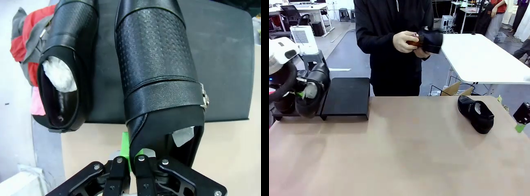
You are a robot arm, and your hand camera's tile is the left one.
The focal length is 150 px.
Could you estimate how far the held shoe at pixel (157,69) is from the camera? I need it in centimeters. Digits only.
12.2
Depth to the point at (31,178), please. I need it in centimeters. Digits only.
114.9
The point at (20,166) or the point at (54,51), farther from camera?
point at (20,166)
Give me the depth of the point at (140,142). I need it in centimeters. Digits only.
11.7
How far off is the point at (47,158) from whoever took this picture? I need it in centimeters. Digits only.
128.1
